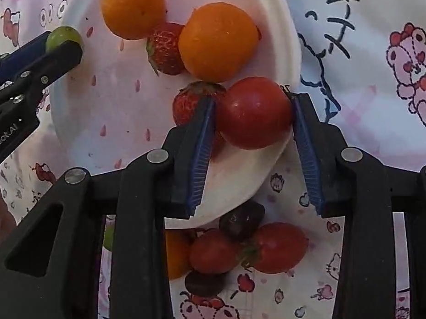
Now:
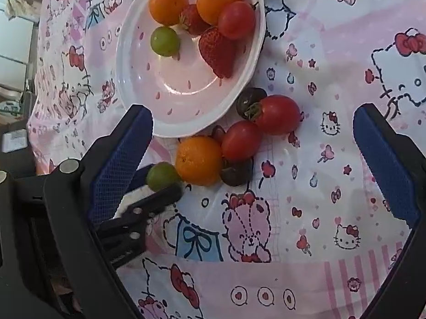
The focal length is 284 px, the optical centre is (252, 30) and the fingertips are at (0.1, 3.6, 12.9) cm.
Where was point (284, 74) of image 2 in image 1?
[297, 190]
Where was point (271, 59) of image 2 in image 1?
[283, 162]
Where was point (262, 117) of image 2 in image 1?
[259, 260]
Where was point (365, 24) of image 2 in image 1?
out of view
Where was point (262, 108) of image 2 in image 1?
[262, 250]
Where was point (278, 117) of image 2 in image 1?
[278, 259]
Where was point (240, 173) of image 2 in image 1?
[209, 280]
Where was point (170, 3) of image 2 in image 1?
[136, 11]
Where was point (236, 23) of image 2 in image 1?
[256, 126]
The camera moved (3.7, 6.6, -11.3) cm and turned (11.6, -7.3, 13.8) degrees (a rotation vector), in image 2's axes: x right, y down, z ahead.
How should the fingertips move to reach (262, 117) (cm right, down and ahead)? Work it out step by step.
Same point in image 1: (259, 260)
Lens distortion: too large to triangulate
Estimated depth ≈ 19.3 cm
Right of the camera ≈ 0.7 cm
Down from the camera ≈ 6.1 cm
From the fingertips = (right, down, depth) − fingertips = (0.7, 6.1, 19.3) − (0.1, 3.6, 12.9) = (0.6, 2.5, 6.4) cm
Between the fingers? no
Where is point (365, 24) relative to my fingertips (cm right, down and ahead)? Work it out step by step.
Same point in image 1: out of view, so can't triangulate
Estimated depth ≈ 19.5 cm
Right of the camera ≈ 8.2 cm
Down from the camera ≈ -0.5 cm
From the fingertips = (right, down, depth) − fingertips = (8.2, -0.5, 19.5) − (0.1, 3.6, 12.9) = (8.1, -4.1, 6.6) cm
Between the fingers? no
